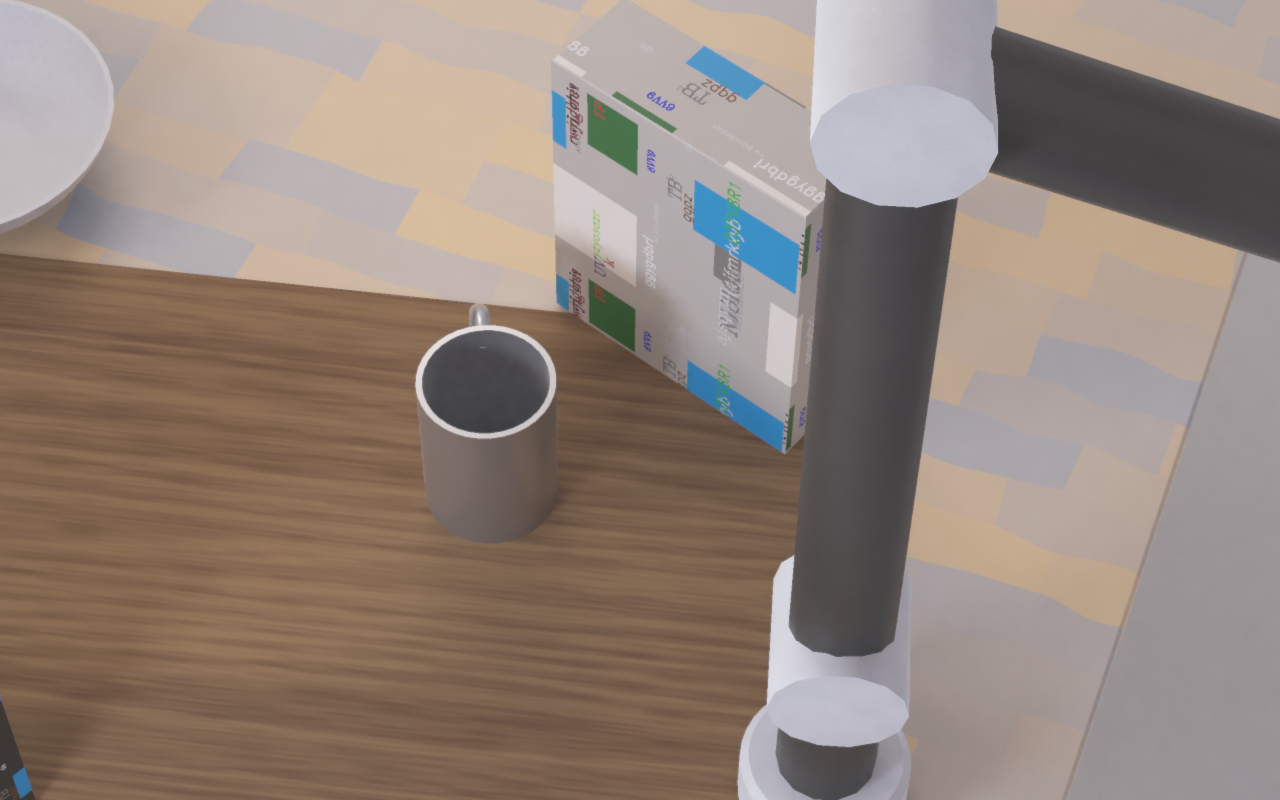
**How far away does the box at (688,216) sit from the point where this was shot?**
~1.38 metres.

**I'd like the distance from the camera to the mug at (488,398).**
~1.45 metres.

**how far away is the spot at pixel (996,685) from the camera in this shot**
~1.39 metres.

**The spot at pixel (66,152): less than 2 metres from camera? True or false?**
True.

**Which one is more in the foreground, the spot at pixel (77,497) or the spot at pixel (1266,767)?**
The spot at pixel (77,497).

